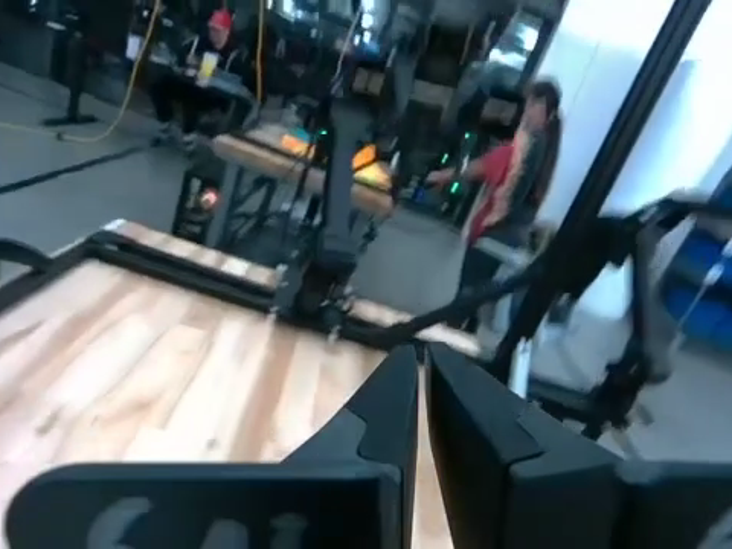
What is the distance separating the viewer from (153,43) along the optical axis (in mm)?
4458

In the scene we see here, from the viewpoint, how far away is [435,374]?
3.55 inches

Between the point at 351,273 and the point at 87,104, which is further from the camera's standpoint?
the point at 87,104

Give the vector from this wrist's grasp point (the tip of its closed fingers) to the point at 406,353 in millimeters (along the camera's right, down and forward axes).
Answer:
(-3, -5, -10)

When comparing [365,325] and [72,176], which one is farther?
[72,176]

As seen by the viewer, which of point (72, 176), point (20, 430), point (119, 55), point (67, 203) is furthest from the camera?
point (119, 55)

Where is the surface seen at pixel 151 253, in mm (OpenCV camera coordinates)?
(-375, -36, 867)

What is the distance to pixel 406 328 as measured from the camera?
0.87 m

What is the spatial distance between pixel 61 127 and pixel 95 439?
15.794ft

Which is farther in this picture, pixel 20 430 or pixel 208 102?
pixel 208 102

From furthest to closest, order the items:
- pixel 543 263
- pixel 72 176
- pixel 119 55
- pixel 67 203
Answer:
pixel 119 55 → pixel 72 176 → pixel 67 203 → pixel 543 263

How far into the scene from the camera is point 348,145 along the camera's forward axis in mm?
826

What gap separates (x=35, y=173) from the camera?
3420mm

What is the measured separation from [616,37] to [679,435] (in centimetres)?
336.4

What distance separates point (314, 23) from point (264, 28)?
46.2cm

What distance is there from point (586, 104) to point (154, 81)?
3.99 metres

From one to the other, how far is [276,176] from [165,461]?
5.655ft

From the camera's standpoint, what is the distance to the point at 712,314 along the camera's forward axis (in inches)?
189.39

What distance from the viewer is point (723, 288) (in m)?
4.73

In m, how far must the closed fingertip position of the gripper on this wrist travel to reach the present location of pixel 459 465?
0.03

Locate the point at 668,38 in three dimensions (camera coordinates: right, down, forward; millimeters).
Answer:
(438, -341, 706)

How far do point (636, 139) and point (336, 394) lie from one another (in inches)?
24.04

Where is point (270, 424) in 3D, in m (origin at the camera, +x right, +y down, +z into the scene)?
(-0.116, 0.184, 0.602)

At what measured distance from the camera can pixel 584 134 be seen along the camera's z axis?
4.59m

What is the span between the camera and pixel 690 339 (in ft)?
16.04

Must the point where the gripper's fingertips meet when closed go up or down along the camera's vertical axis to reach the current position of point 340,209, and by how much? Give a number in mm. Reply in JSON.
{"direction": "up", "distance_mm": 125}

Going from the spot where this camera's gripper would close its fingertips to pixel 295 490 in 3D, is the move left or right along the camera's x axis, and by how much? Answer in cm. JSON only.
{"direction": "left", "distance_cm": 1.6}
